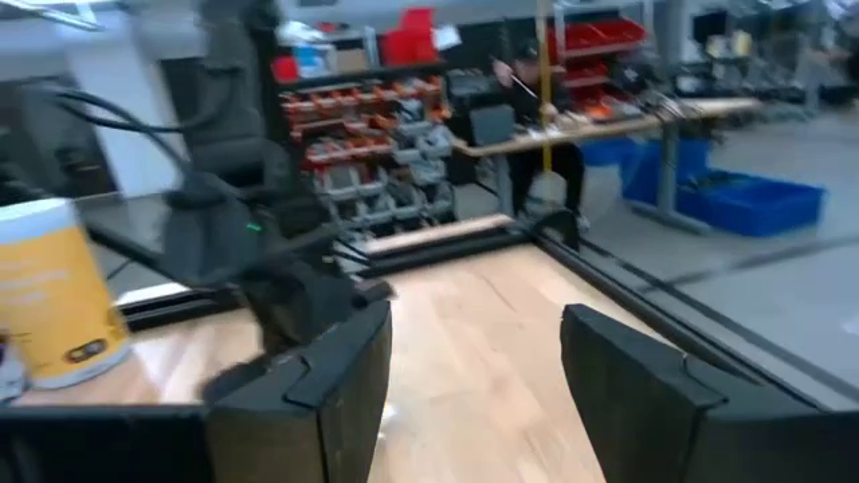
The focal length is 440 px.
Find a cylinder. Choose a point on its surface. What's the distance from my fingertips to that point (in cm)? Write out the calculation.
Where the fingertips would meet: at (474, 317), depth ≈ 10.9 cm
Cylinder: at (63, 324), depth ≈ 50.3 cm
Forward = object depth - fingertip depth = 50.3 - 10.9 = 39.4 cm
Right of the fingertips ≈ -44.2 cm
Down from the fingertips ≈ 7.6 cm
Distance = √(forward² + right² + down²) = √(39.4² + (-44.2)² + 7.6²) = 59.7 cm
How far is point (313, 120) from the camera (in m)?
2.24
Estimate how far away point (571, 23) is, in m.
4.61
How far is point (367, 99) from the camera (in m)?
2.17
